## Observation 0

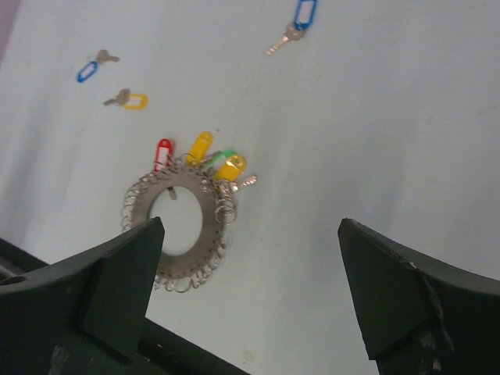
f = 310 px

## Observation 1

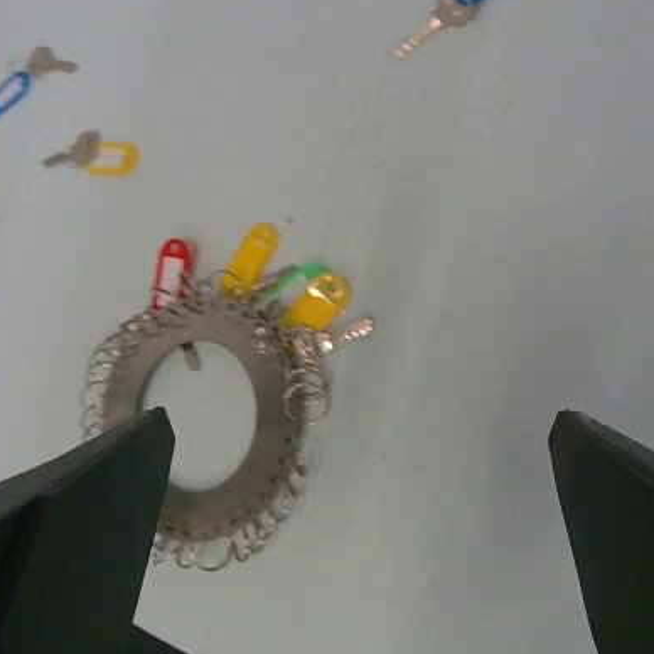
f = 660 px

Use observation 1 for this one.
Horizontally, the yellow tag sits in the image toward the left.
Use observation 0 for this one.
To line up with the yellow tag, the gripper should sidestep left.
